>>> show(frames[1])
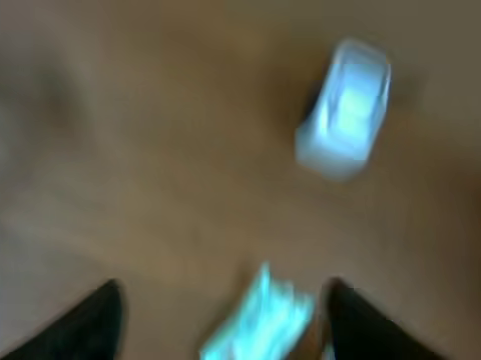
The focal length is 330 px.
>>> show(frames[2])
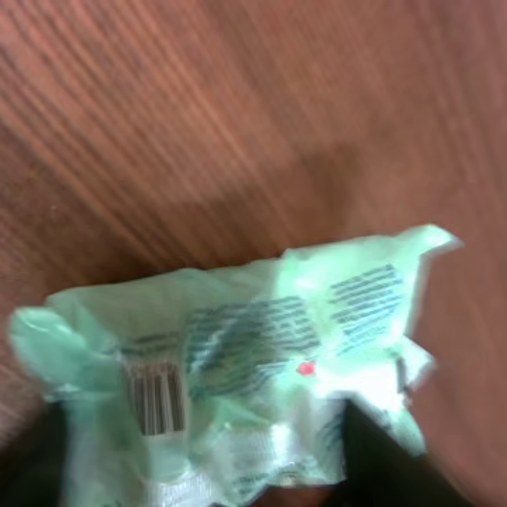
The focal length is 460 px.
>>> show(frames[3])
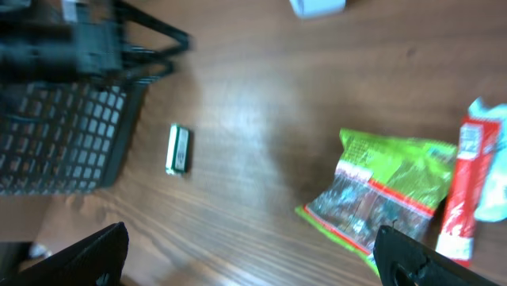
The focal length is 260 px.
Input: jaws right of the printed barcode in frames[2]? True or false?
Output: true
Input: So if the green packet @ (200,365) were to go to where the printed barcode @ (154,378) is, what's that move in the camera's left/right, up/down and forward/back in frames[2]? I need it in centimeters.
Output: left by 1.0 cm / down by 0.2 cm / back by 0.4 cm
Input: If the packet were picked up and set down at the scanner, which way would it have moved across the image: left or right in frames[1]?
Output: right
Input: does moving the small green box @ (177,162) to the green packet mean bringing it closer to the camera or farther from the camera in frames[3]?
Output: closer
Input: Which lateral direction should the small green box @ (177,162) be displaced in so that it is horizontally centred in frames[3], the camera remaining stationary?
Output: right
